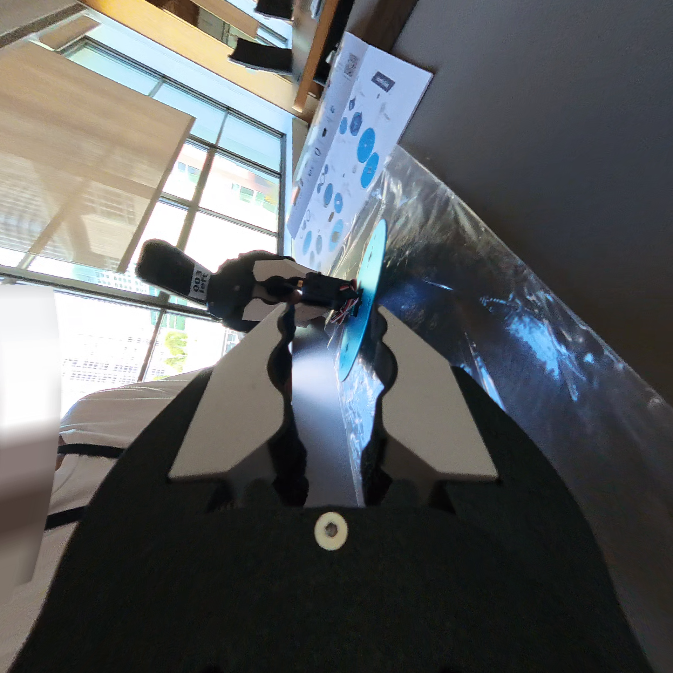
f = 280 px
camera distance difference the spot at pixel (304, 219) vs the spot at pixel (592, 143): 0.377m
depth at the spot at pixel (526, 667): 0.036m
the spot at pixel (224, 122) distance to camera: 3.760m
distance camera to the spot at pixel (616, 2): 0.111m
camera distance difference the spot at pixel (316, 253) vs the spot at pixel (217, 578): 0.357m
